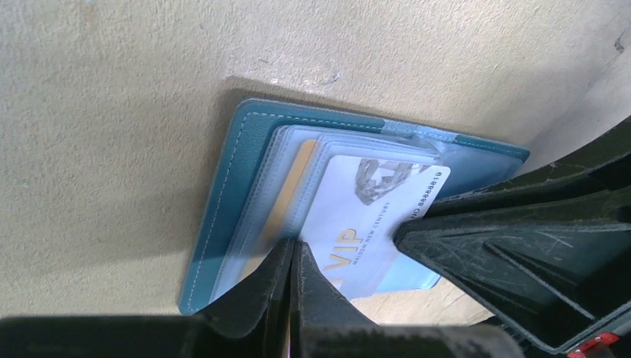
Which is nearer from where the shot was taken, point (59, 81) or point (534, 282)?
point (59, 81)

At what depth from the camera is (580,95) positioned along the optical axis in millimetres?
190

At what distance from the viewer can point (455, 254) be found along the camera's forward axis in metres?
0.15

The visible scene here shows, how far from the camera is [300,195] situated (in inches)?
5.25

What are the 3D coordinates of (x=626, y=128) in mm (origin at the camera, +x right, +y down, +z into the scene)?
(131, -21, 152)

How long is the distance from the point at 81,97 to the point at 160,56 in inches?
0.91

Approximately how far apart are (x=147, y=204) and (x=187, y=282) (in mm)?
43

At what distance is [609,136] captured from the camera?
0.15 m

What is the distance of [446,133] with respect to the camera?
0.508 feet

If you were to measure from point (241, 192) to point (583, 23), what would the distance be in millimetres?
163

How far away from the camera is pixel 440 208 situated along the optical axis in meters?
0.16

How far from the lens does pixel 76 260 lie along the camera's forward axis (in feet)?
0.40

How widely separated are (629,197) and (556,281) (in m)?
0.04

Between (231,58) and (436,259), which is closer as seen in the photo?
(231,58)

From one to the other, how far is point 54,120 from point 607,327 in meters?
0.20

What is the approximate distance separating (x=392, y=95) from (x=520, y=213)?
6.9cm

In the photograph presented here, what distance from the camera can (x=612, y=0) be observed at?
15.7 centimetres

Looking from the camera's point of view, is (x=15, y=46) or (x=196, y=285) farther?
(x=196, y=285)

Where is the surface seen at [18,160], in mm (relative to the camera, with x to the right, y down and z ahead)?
(-80, -5, 96)

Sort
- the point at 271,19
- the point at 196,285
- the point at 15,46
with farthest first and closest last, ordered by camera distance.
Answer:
1. the point at 196,285
2. the point at 271,19
3. the point at 15,46

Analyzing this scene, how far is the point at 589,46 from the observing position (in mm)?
169

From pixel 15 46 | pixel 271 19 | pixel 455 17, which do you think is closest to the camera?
pixel 15 46

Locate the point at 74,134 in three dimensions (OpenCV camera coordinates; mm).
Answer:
(-66, -12, 98)
